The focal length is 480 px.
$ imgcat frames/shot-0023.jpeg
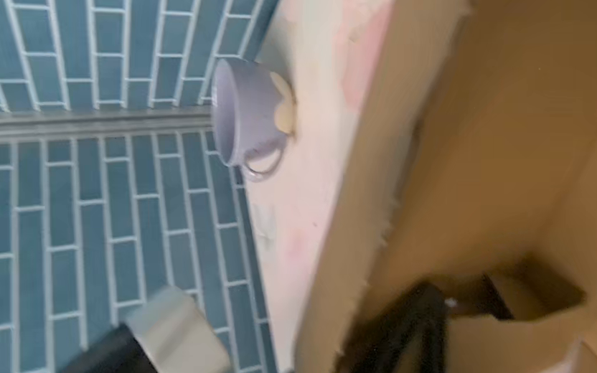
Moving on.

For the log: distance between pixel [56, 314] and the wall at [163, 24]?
About 0.414 m
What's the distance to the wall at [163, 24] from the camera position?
About 0.655 m
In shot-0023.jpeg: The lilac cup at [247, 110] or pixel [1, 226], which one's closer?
The lilac cup at [247, 110]
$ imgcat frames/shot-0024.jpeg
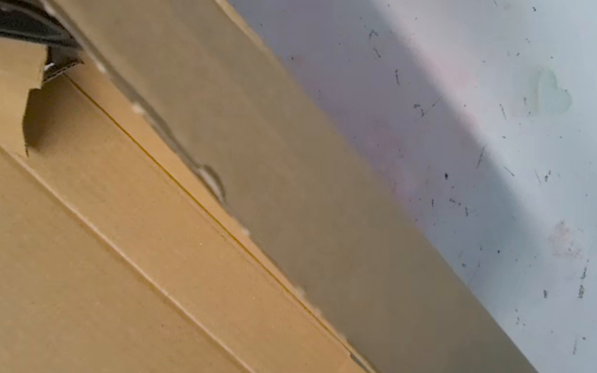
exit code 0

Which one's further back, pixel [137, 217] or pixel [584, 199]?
Pixel [584, 199]
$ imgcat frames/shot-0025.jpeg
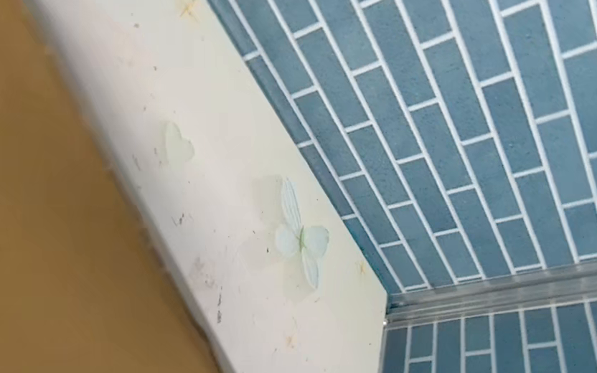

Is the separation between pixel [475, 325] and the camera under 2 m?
Yep
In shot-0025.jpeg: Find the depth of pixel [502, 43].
About 0.472 m
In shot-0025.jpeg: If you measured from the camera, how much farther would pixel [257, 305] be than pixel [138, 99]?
About 0.068 m
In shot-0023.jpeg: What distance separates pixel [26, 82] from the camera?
About 0.712 m
